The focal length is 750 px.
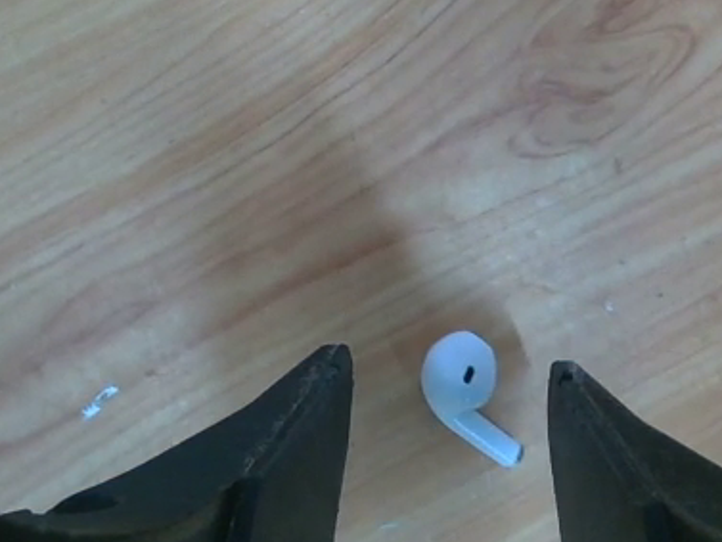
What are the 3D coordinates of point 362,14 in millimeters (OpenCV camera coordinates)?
(1, -50, 148)

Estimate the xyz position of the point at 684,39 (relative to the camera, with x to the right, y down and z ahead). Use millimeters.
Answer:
(69, -50, 153)

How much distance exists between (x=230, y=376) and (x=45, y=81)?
0.066m

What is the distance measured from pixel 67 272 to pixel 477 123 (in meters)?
0.086

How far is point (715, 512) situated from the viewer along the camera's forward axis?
0.070m

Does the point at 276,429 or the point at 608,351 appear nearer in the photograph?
the point at 276,429

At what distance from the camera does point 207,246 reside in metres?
0.153

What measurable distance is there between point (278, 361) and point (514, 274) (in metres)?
0.053

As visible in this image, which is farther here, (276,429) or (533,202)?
(533,202)

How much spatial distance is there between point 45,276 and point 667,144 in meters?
0.130

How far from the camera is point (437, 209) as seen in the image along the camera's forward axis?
0.155m

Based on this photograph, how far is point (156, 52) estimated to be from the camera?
0.147 metres

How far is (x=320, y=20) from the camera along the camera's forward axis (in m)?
0.148

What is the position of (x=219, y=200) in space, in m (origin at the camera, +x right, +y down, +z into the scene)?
(-0.028, -0.014, 0.152)

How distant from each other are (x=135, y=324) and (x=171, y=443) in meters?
0.026

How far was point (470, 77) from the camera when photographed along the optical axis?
151 mm

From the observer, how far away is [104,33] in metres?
0.146

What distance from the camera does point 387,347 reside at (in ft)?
0.522

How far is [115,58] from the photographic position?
0.146m

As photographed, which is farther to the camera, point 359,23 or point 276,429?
point 359,23

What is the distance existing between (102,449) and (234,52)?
84 millimetres
